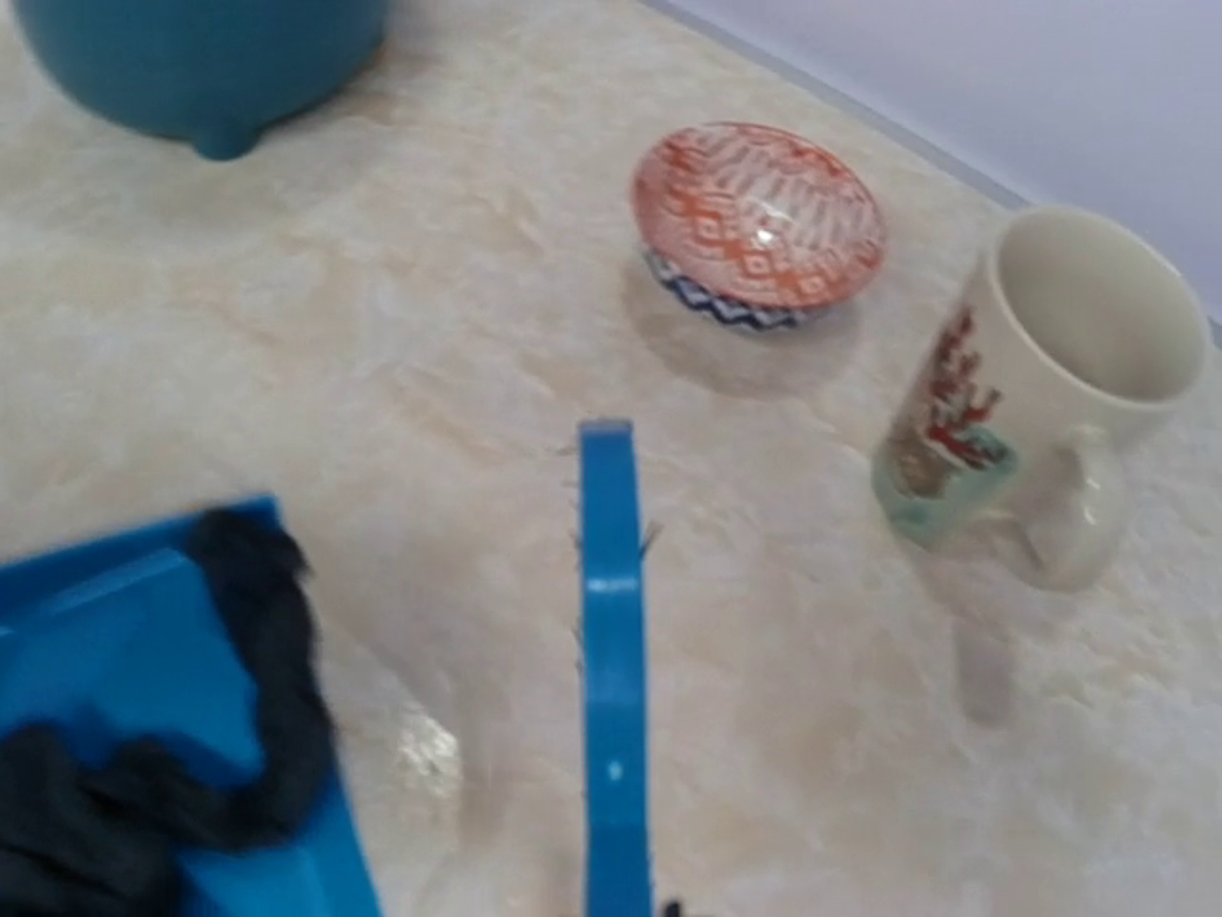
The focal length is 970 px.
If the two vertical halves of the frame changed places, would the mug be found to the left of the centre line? yes
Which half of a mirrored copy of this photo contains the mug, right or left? left
